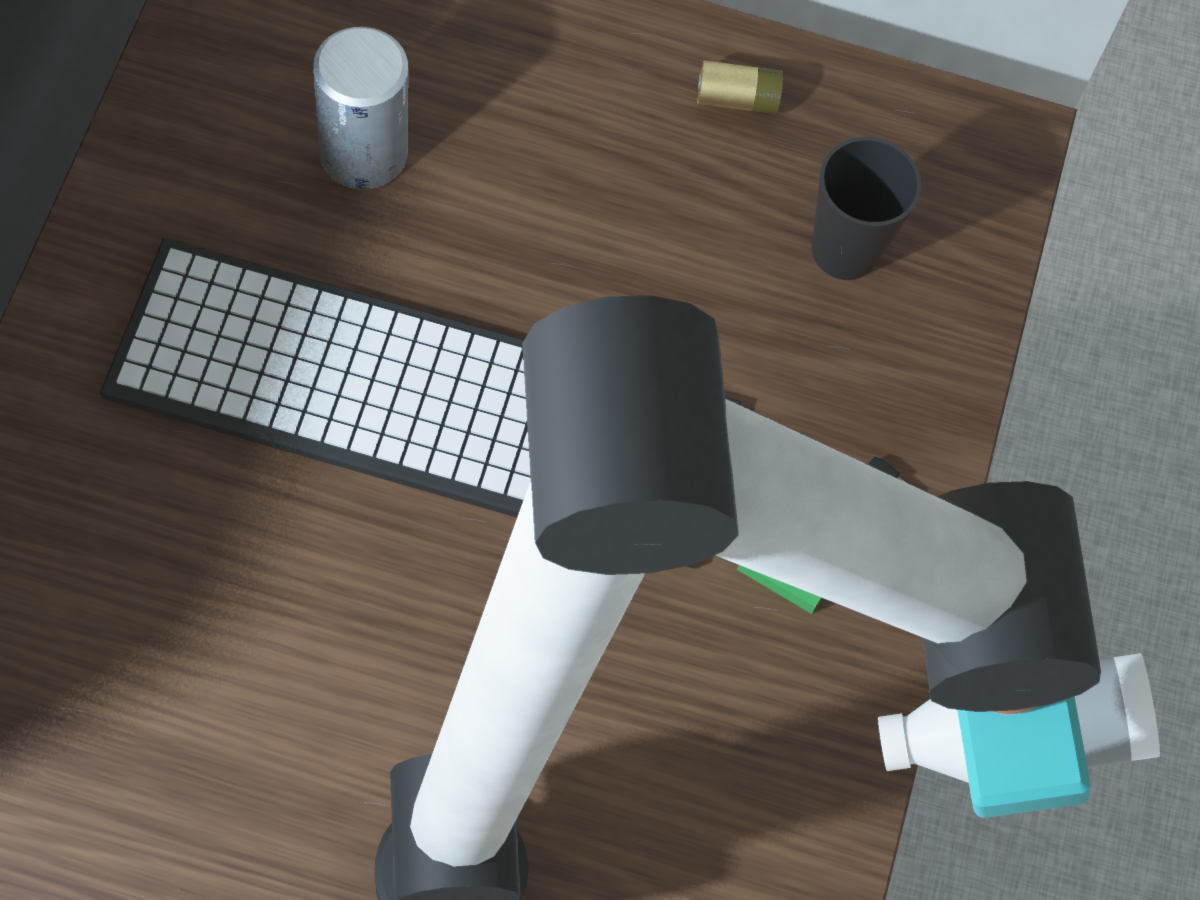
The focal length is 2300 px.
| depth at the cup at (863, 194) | 1.69 m. |
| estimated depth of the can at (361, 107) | 1.60 m. |
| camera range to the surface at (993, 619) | 0.98 m. |
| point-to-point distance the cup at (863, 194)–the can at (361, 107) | 0.37 m. |
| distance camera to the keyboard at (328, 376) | 1.62 m. |
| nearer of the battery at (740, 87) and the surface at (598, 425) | The surface at (598, 425). |
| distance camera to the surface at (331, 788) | 1.52 m. |
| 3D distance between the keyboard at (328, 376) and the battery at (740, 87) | 0.39 m. |
